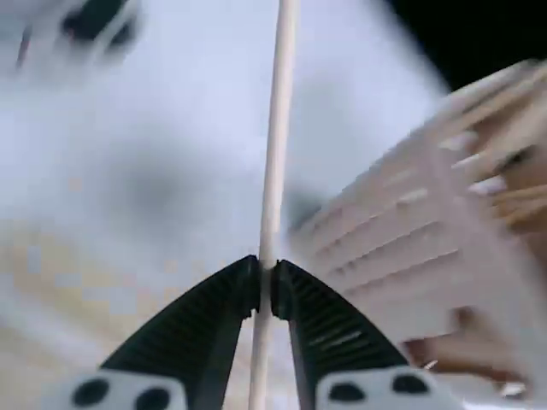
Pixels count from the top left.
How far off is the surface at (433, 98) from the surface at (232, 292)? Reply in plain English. The surface at (232, 292) and the surface at (433, 98) are 13.0 inches apart.
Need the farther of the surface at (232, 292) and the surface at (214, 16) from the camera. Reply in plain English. Given the surface at (232, 292) and the surface at (214, 16), the farther one from the lens is the surface at (214, 16).
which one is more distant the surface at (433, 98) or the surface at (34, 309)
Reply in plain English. Given the surface at (433, 98) and the surface at (34, 309), the farther one from the lens is the surface at (433, 98).
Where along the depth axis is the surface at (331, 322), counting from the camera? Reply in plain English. Relative to the camera, the surface at (331, 322) sits at a depth of 3.9 inches.
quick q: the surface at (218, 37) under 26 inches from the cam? Yes
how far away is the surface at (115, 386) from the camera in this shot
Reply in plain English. The surface at (115, 386) has a depth from the camera of 2.9 inches.
